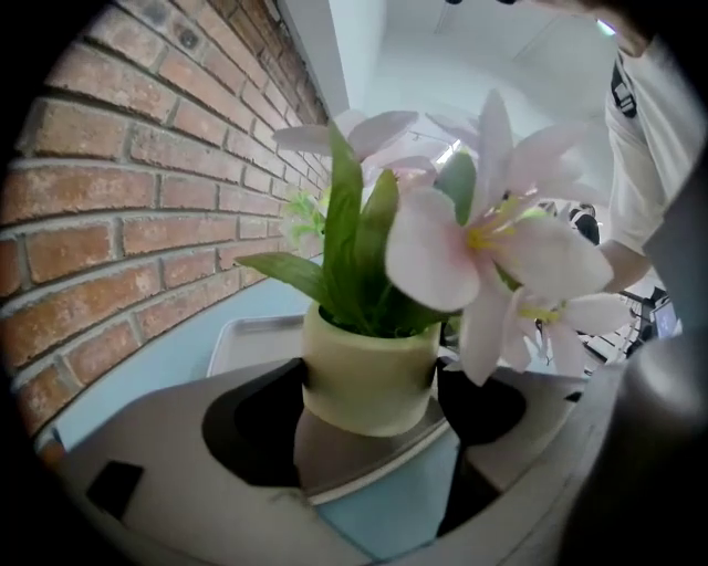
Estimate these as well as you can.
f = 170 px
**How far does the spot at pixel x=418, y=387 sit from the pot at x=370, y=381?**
Estimated: 29mm.

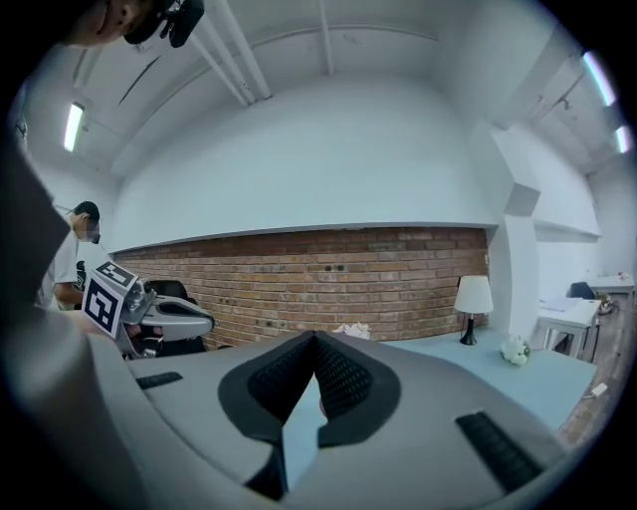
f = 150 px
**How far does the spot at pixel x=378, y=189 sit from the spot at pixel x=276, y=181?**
Estimated: 578mm.

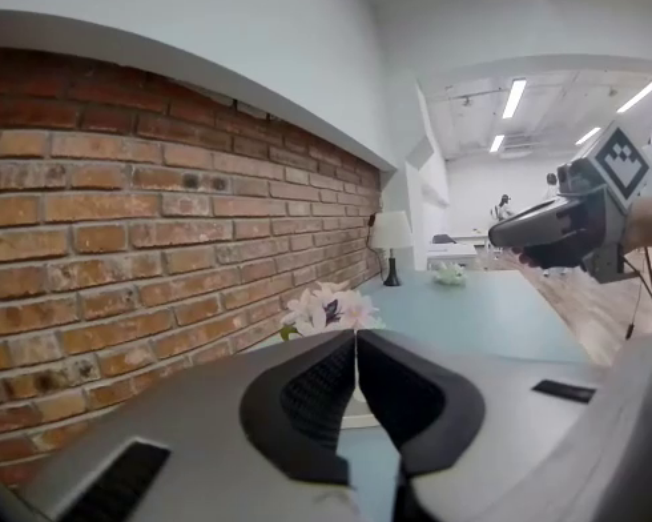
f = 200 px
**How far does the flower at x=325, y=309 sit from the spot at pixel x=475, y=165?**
Estimated: 5743mm.

